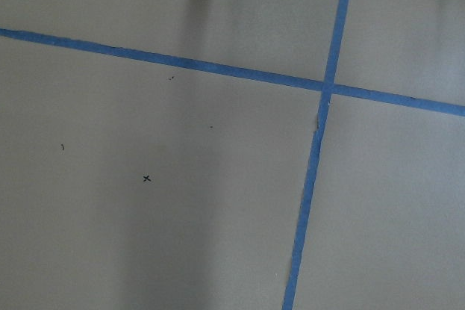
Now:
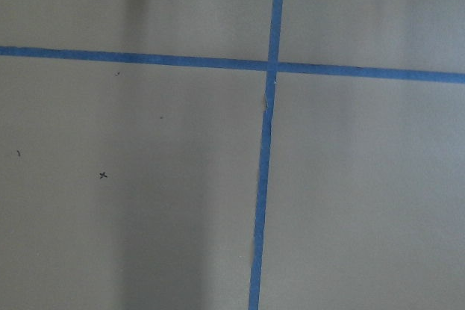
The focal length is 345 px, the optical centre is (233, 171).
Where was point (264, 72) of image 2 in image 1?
[319, 92]
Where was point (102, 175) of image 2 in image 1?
[146, 178]
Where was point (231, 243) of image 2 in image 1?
[268, 259]
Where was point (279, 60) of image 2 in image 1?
[335, 82]
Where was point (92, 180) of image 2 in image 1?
[135, 182]
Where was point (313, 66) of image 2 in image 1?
[369, 92]
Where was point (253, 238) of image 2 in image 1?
[290, 257]
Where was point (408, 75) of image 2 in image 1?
[461, 111]
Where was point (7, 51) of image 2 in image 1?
[60, 43]
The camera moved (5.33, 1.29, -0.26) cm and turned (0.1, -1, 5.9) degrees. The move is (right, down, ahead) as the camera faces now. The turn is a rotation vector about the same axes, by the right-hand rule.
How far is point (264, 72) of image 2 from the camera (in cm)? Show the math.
Same point in image 1: (319, 92)
Lens distortion: small
Corrected for the turn = (319, 92) rotated by (-0.1, 1, -5.9) degrees = (317, 84)
Shift in x = 317 - 264 = 53 px
Pixels from centre = 317 - 233 = 84 px
Depth = (focal length · move right - pixels from centre · move ahead) / shift = (345 · 5.33 - 84 · (-0.26)) / 53 = (1838.85 - (-21.84)) / 53 = 1860.69 / 53 = 35.1 cm
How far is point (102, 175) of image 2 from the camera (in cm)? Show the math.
Same point in image 1: (146, 178)
Lens distortion: small
Corrected for the turn = (146, 178) rotated by (-0.1, 1, -5.9) degrees = (154, 187)
Shift in x = 154 - 102 = 52 px
Pixels from centre = 154 - 233 = -79 px
Depth = (focal length · move right - pixels from centre · move ahead) / shift = (345 · 5.33 - (-79) · (-0.26)) / 52 = (1838.85 - 20.54) / 52 = 1818.31 / 52 = 35.0 cm
